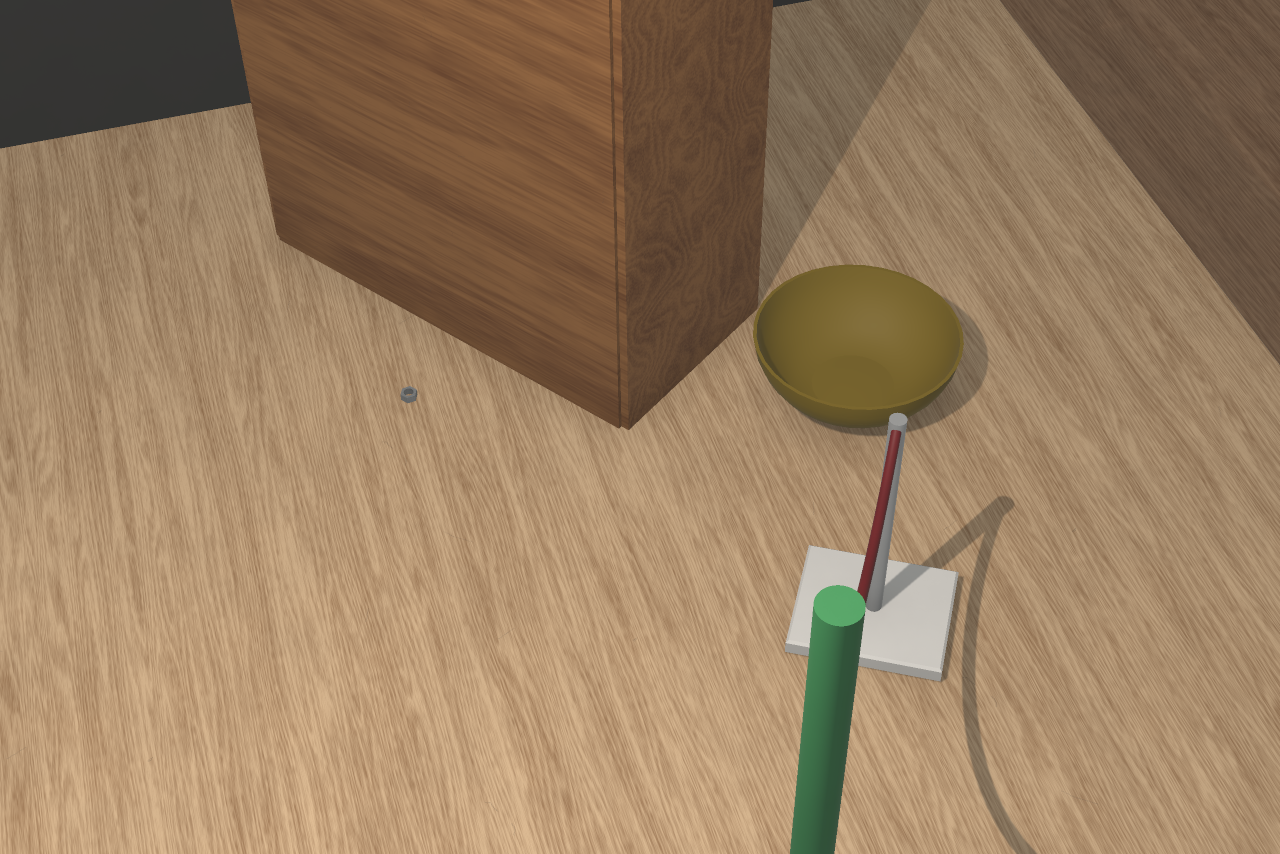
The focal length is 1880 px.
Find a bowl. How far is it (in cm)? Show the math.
Location: (857, 344)
Endpoints: (755, 346), (962, 346)
Size in pixels = 962 - 755 = 207 px
Actual size ≈ 17.5 cm
Depth = focal length · actual size / size in pixels = 1880 · 17.5 / 207 = 158.9 cm
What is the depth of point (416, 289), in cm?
166.8
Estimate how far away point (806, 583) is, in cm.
146.0
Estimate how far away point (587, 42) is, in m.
1.326
